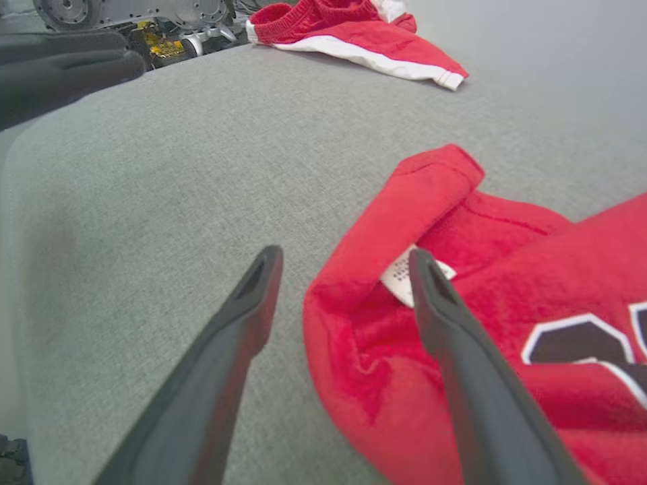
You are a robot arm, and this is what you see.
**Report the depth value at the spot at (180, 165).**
0.244 metres

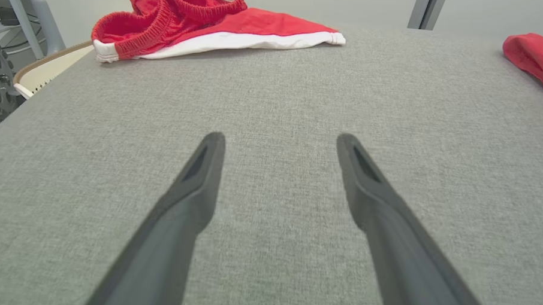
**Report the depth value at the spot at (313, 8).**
0.692 metres

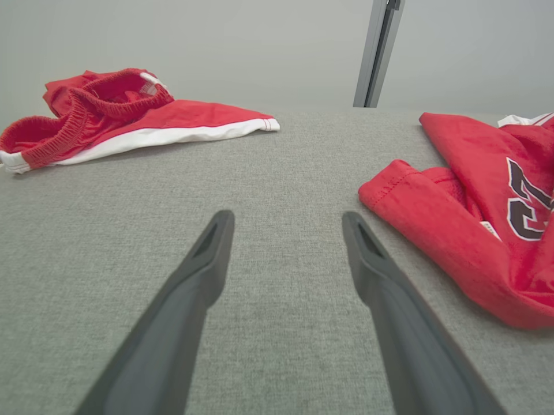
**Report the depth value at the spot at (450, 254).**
0.164 metres

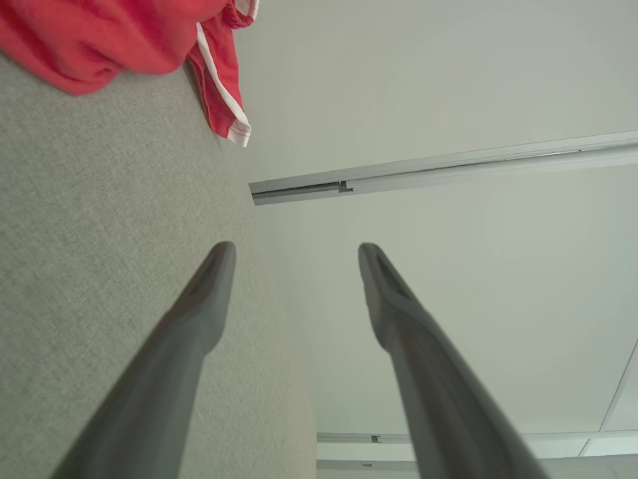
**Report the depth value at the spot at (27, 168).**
0.146 metres

